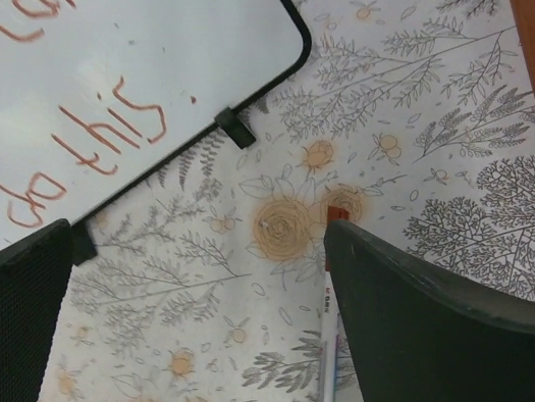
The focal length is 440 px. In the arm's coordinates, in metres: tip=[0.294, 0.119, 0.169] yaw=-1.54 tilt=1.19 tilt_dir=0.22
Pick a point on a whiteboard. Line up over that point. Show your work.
Whiteboard: pixel (9, 59)
Spot straight below the gripper: (310, 263)
Offset right in the image ≈ -0.145 m
Offset up in the image ≈ 0.119 m
Image right, in the arm's axes = (cos(yaw), sin(yaw)) = (cos(-1.54), sin(-1.54)) = (0.031, -1.000)
Image up, in the arm's axes = (-sin(yaw), cos(yaw)) = (1.000, 0.031)
Move = offset right × image right + offset up × image up = -0.145 × (0.031, -1.000) + 0.119 × (1.000, 0.031) = (0.115, 0.149) m
New position = tip + move = (0.294, 0.119) + (0.115, 0.149) = (0.409, 0.268) m
Length of the move = √(0.115² + 0.149²) = 0.188 m
Already lined up (within 0.02 m)? 0.188 ≥ 0.02, so no
